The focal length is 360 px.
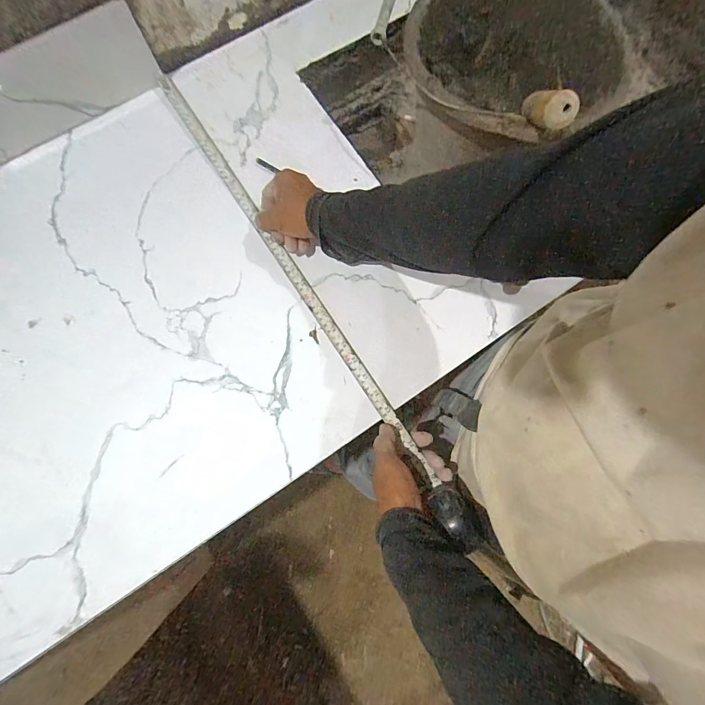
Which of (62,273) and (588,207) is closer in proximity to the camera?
(588,207)

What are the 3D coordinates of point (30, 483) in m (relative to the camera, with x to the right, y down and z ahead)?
(-0.386, 0.157, 0.435)

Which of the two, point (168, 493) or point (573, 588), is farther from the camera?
point (168, 493)

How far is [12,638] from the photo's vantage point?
1.317ft

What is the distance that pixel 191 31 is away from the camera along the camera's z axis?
1.727 ft

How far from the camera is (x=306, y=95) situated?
0.549 metres

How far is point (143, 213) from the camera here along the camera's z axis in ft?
1.660

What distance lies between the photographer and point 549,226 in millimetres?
302

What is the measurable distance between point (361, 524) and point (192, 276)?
100.1 cm

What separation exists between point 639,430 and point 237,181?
1.748ft

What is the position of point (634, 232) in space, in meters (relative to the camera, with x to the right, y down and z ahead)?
(0.212, -0.091, 0.274)

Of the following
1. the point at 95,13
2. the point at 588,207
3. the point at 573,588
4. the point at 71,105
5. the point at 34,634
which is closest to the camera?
the point at 573,588

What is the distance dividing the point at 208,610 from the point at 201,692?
8.24 inches

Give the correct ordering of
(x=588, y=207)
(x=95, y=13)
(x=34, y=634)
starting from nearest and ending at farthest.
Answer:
(x=588, y=207) → (x=34, y=634) → (x=95, y=13)

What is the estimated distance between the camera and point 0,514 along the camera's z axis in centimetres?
42.9

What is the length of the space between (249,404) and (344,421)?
0.122 meters

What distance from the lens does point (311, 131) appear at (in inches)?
20.94

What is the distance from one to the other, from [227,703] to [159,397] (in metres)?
1.057

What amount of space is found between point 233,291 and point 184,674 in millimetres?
1081

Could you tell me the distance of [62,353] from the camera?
0.467 meters

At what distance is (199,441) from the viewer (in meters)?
0.452

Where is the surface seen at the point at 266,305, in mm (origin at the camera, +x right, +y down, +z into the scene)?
(-114, -63, 484)

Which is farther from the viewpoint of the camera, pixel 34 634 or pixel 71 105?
pixel 71 105
